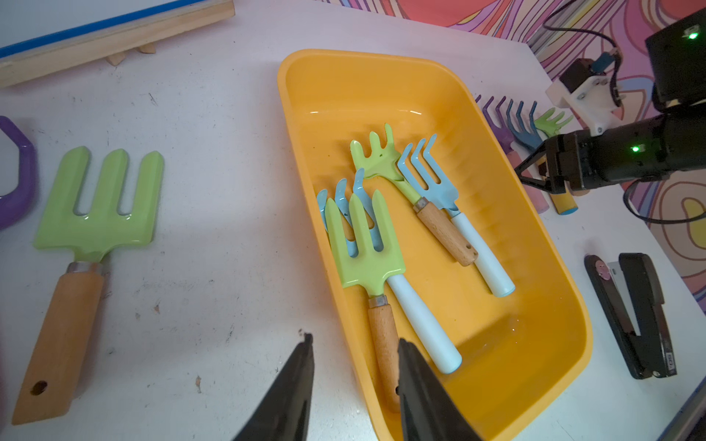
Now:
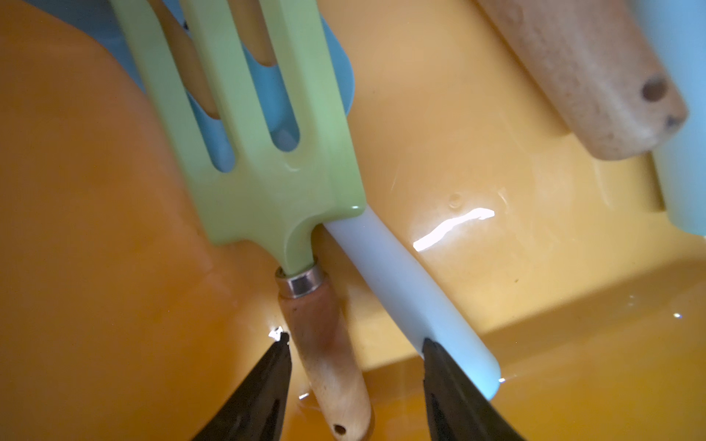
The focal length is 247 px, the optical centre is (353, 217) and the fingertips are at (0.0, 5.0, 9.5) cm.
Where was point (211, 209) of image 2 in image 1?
[348, 270]
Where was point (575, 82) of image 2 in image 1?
[451, 243]
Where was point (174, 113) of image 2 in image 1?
[341, 237]
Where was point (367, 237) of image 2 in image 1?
[403, 284]
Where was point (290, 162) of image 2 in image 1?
[381, 254]
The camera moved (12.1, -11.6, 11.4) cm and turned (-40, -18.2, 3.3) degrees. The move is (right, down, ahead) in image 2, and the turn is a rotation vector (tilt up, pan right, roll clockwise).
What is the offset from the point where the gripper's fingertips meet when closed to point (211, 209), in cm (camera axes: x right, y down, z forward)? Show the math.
Match in image 1: (348, 270)
Lens distortion: small
Without the rotation = (348, 270) rotated by (40, 18.2, -3.3) degrees = (434, 80)
Disparity in x = 434 − 211 = 223 px
Pixels from centre = 434 − 353 = 81 px
Depth = (focal length × move right − pixels from centre × move ahead) / disparity = (247 × 12.1 − 81 × 11.4) / 223 = (2988.7 − 923.4) / 223 = 2065.3 / 223 = 9.3 cm
Right of the camera = (x − centre x) × depth / focal length = (211 − 353) × 9.3 / 247 = -5.3 cm
Down from the camera = (y − centre y) × depth / focal length = (209 − 217) × 9.3 / 247 = -0.3 cm
Offset = (right, down, depth) − fingertips = (-5.3, -0.3, 9.3) − (0.0, 5.0, 9.5) = (-5.3, -5.3, -0.2) cm
If I closed now, would that point be between the fingertips? no
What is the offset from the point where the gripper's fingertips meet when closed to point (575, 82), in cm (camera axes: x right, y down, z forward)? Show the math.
Match in image 1: (451, 243)
Lens distortion: small, but non-square pixels can throw off triangulation
Estimated depth ≈ 7.5 cm
Right of the camera ≈ 6.8 cm
Down from the camera ≈ -3.9 cm
Offset = (right, down, depth) − fingertips = (6.8, -3.9, 7.5) − (0.0, 5.0, 9.5) = (6.8, -8.9, -2.0) cm
If I closed now, would that point be between the fingertips? no
